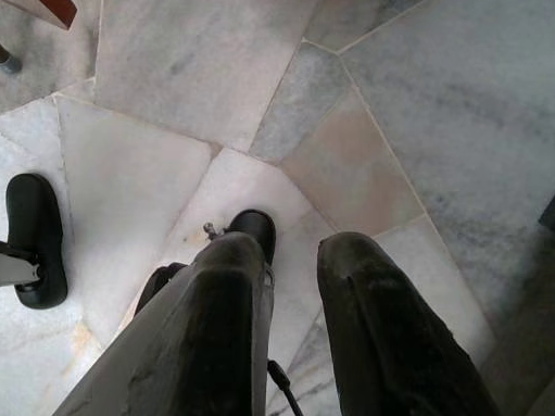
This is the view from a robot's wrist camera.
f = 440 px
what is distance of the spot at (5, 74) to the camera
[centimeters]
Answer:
61.9 cm
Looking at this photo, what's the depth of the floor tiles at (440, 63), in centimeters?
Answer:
62.2 cm
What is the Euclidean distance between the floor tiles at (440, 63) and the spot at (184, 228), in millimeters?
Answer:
436 mm
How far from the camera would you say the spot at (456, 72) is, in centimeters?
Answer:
62.4 cm
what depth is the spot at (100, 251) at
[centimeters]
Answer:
64.4 cm
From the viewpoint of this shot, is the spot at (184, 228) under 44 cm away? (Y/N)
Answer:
N
